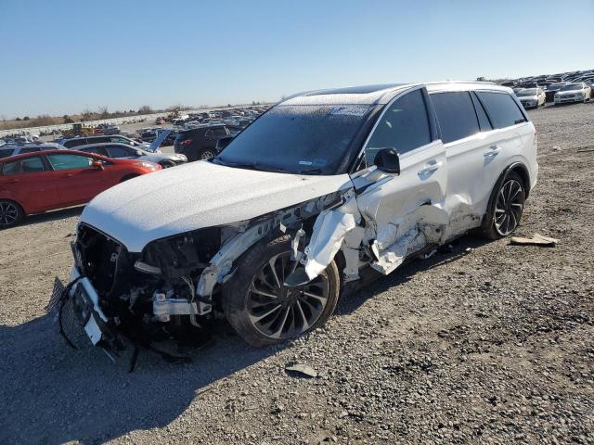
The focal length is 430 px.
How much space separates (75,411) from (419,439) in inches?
85.9

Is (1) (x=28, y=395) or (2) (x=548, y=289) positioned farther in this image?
(2) (x=548, y=289)

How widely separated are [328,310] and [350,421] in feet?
3.43

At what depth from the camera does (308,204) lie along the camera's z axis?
3303 millimetres

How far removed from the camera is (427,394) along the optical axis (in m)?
2.72

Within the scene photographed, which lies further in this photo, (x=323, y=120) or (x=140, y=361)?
(x=323, y=120)

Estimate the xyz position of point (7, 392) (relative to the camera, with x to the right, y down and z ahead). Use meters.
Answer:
(-2.07, 1.22, 3.11)

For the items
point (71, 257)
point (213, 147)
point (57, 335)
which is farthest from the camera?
point (213, 147)

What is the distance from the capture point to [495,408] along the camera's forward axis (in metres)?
2.56

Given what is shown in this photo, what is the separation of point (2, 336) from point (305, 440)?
3.10 m

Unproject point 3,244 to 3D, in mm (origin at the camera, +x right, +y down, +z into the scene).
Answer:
(-5165, 384, 7641)

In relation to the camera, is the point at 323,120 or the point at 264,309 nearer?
the point at 264,309

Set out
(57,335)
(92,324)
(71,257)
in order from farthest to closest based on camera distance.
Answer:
(71,257) → (57,335) → (92,324)

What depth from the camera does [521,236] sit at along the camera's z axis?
17.5ft

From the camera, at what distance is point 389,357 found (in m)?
3.13

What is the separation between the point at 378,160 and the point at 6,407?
317 cm

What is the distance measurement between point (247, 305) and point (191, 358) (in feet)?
2.17

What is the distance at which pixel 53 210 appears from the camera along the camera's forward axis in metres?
10.5

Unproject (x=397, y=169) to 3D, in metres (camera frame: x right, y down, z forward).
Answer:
(0.78, -0.41, 3.35)

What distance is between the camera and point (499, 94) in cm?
529

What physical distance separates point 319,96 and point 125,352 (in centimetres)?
304

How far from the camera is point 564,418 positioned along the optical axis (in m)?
2.44

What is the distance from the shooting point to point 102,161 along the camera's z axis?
10227 millimetres
